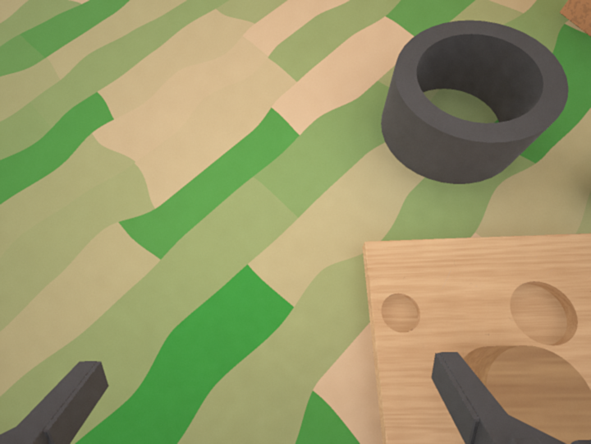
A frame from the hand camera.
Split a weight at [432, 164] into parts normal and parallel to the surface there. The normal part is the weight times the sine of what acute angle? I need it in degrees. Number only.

0

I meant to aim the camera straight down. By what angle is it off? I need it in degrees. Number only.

23

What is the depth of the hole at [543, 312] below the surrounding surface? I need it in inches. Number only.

0.3

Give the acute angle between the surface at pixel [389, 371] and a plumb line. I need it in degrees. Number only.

90

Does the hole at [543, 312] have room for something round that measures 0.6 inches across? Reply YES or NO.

YES

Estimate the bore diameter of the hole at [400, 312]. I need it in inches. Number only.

0.9

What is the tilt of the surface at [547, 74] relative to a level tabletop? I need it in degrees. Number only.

0

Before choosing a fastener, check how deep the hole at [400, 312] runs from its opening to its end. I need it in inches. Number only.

0.2

